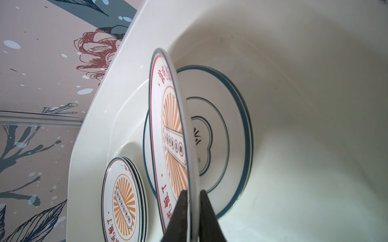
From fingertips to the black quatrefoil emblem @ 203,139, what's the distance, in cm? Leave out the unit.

7.0

